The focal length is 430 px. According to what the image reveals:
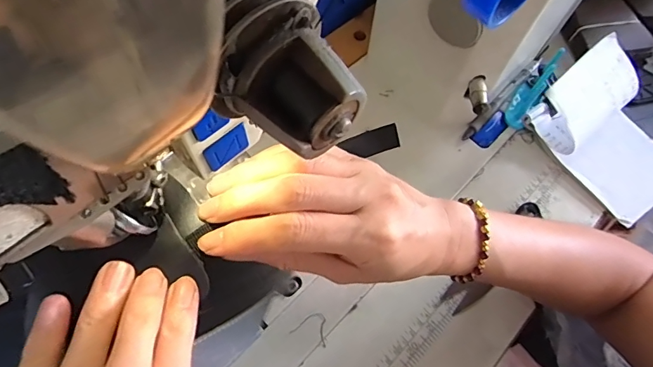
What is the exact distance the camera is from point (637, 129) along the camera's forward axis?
1.419ft

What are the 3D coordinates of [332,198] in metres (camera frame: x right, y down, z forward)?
(0.003, 0.006, 0.185)

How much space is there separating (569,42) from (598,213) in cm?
24.4

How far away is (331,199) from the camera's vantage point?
0.606 feet

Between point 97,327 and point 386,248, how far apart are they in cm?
11.7

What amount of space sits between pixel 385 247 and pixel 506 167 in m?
0.296

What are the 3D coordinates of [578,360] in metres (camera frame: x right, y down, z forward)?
(0.353, 0.247, 0.580)

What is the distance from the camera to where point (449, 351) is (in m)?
0.344

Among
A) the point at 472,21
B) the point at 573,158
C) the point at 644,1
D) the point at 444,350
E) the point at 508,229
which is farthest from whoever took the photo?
the point at 644,1

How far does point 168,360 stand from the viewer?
176 mm

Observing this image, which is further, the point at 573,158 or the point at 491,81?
the point at 573,158

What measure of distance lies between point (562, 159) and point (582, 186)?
1.31 inches

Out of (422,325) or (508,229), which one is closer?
(508,229)

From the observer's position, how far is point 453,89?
0.391 metres

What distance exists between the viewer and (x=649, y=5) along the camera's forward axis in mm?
539

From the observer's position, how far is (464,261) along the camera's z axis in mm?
249

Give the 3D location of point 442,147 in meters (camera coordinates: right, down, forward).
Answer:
(0.121, -0.038, 0.435)

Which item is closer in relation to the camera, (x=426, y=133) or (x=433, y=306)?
(x=433, y=306)

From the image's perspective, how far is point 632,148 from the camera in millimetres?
424

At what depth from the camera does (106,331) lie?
0.178 meters

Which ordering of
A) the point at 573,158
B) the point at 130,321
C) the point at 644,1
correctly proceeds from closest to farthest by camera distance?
1. the point at 130,321
2. the point at 573,158
3. the point at 644,1

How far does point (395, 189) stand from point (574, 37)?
448 millimetres

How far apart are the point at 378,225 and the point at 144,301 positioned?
0.099 meters
